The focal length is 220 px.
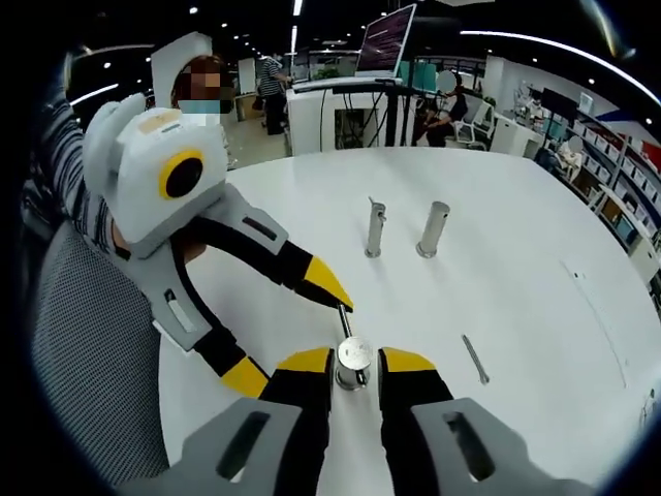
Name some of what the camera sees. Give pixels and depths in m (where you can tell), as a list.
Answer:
- monitor (387,42)
- person (455,110): 1.680 m

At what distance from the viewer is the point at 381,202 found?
12.61 inches

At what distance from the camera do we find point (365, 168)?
15.83 inches

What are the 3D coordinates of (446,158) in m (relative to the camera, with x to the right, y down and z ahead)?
(0.260, -0.238, 0.472)

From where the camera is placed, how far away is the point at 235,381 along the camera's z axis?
90 mm

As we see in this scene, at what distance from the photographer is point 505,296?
19.8cm

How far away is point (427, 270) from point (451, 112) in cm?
232.2

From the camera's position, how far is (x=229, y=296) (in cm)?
20.5

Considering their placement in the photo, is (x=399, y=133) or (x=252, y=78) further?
(x=252, y=78)

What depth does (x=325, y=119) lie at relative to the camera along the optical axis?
5.342ft

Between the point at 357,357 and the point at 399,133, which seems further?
the point at 399,133

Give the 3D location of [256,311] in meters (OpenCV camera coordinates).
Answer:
(-0.083, 0.056, 0.193)

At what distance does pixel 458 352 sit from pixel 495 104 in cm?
439.3

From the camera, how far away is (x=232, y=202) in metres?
0.13

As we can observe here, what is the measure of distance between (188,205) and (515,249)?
1.227 feet

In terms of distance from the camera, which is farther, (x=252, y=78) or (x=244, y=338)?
(x=252, y=78)

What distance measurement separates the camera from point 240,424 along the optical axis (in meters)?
0.04

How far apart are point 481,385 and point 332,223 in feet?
0.83
